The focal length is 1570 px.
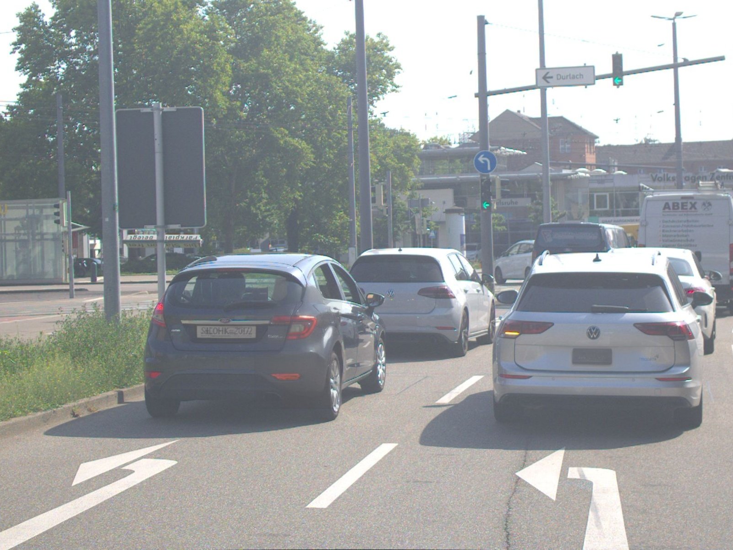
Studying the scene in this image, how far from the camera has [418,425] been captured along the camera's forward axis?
13.3m

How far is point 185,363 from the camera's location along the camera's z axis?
12982mm

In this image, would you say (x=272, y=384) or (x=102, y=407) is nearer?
(x=272, y=384)

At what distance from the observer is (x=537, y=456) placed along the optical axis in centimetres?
1153

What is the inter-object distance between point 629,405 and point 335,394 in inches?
97.3

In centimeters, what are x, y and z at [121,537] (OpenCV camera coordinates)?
(-129, 138, 827)

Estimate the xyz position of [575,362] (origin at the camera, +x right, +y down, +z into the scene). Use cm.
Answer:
(164, 68, 1236)

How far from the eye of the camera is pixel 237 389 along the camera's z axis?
12967mm

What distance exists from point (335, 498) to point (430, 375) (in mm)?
8504

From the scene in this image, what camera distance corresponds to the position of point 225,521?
8692mm

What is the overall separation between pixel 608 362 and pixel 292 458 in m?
2.71

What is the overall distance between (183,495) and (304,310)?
3.51m

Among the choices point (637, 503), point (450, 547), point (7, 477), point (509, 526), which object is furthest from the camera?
point (7, 477)

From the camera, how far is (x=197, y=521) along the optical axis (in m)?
8.71

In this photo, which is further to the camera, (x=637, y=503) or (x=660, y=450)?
(x=660, y=450)

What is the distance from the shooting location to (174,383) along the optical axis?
13.0m

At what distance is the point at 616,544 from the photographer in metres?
8.09

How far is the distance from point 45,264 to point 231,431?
2655 inches

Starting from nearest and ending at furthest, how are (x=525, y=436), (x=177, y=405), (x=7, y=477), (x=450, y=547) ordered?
(x=450, y=547) < (x=7, y=477) < (x=525, y=436) < (x=177, y=405)

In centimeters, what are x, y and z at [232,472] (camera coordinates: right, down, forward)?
(-90, 133, 1062)

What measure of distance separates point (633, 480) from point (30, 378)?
544cm

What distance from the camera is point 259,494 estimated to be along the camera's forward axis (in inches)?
382

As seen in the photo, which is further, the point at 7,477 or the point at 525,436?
the point at 525,436
